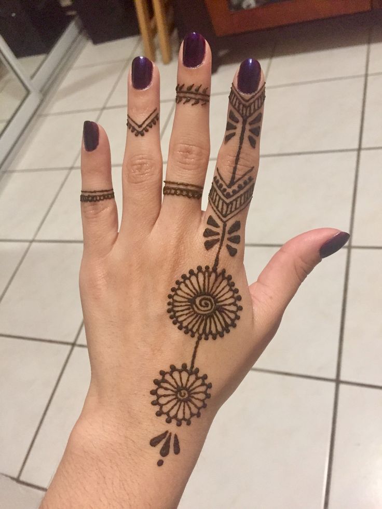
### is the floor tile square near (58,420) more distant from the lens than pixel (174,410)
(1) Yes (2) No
(1) Yes

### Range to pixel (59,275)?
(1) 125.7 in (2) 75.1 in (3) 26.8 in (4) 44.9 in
(4) 44.9 in

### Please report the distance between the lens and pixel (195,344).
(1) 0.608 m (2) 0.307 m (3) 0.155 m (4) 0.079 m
(1) 0.608 m

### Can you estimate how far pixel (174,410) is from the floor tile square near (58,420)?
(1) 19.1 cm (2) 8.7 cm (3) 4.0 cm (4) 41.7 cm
(4) 41.7 cm

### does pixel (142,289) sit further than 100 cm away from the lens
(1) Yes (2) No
(2) No

